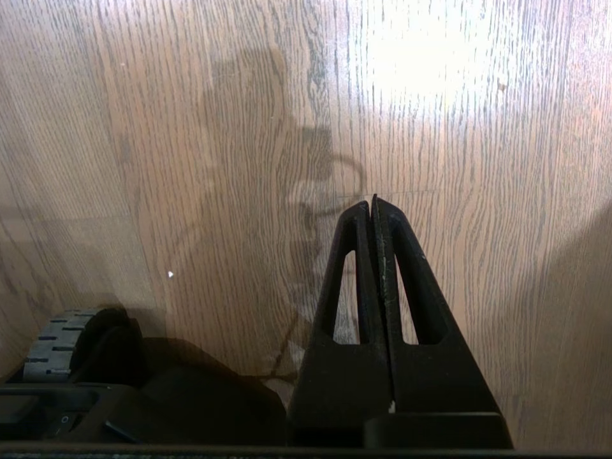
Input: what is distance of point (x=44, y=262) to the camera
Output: It's roughly 54.8 cm from the lens.
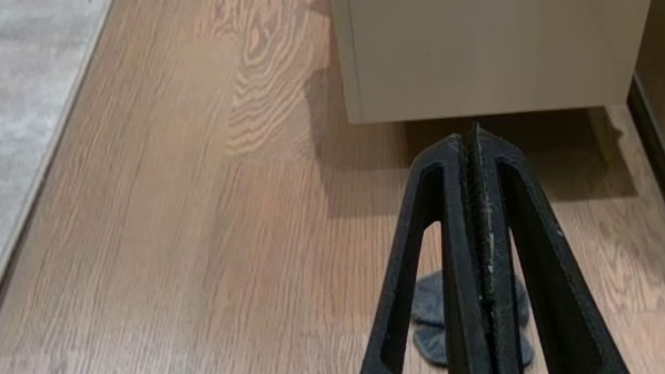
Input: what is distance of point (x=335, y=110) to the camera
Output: It's roughly 113.8 cm from the lens.
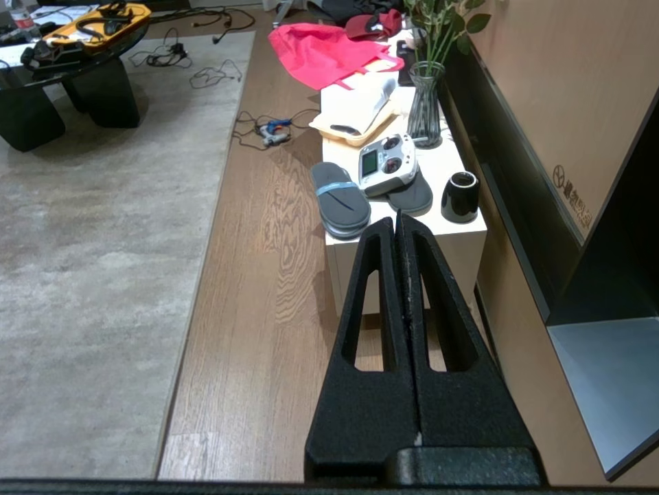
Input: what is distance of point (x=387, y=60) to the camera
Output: It's roughly 157.7 cm from the lens.
